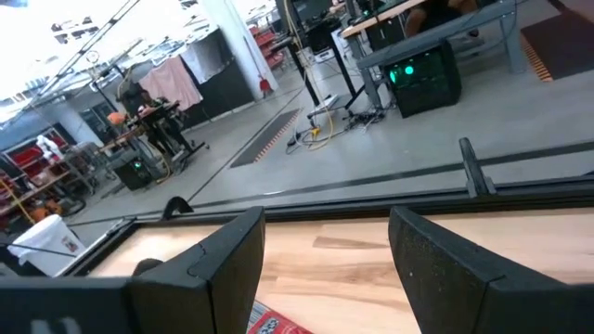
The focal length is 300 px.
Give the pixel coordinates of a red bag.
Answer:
(277, 326)

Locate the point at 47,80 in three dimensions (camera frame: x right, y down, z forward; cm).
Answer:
(-370.0, -130.6, 428.0)

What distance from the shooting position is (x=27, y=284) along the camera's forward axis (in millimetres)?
34

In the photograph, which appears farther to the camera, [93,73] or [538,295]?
[93,73]

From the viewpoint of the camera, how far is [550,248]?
25.1 centimetres

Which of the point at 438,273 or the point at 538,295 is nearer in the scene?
the point at 538,295

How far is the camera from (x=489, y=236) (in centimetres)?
28.6

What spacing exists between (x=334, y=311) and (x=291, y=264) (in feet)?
0.324

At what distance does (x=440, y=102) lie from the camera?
2.800m

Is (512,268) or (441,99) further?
(441,99)

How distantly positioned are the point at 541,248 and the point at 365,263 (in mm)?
160

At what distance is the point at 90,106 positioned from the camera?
15.148 feet

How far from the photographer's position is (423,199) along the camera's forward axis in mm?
346

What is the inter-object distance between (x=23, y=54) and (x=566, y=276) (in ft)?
19.143

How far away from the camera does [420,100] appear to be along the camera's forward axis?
2.881 meters

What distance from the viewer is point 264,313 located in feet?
1.041

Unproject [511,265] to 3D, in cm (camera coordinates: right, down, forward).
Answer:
(4.5, 2.0, 6.2)

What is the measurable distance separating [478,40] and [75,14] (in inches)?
218.58
